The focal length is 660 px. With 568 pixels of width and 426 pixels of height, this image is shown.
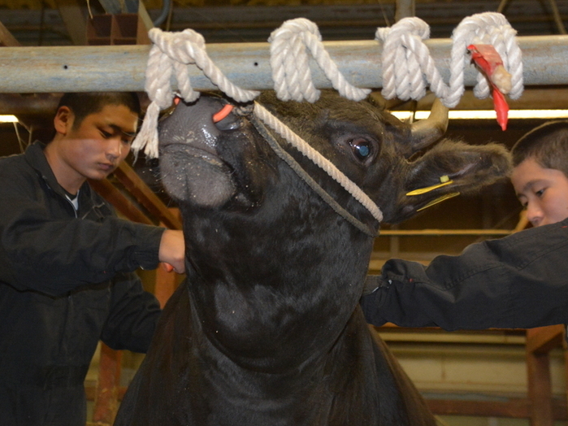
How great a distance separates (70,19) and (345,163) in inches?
138

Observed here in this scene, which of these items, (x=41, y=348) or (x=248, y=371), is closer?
(x=248, y=371)

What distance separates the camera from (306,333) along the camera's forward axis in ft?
5.82

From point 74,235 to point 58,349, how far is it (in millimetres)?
931

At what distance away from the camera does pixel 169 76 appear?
1214 millimetres

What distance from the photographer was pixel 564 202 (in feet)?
8.34

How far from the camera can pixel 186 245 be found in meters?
1.69

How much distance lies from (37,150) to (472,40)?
82.6 inches

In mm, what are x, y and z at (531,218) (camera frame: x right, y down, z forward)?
(968, 20, 2584)

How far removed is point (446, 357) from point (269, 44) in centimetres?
778

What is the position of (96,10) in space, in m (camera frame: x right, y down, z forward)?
(-1.37, -1.47, 4.74)

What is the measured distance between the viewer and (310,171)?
1.62 metres

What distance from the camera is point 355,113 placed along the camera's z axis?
1.78 m

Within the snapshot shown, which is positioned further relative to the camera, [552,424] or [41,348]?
[552,424]

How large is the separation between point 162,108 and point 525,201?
1.96 meters

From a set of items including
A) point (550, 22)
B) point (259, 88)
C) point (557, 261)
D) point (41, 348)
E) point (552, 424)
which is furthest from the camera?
point (550, 22)

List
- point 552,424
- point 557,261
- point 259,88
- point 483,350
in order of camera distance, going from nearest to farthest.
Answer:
point 259,88 → point 557,261 → point 552,424 → point 483,350

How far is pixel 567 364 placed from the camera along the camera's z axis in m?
4.65

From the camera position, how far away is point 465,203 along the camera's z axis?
29.2ft

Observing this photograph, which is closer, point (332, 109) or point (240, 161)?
point (240, 161)

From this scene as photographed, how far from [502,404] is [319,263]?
358 centimetres

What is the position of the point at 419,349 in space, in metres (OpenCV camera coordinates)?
(1.74, 1.74, 8.46)

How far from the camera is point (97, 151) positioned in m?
2.82
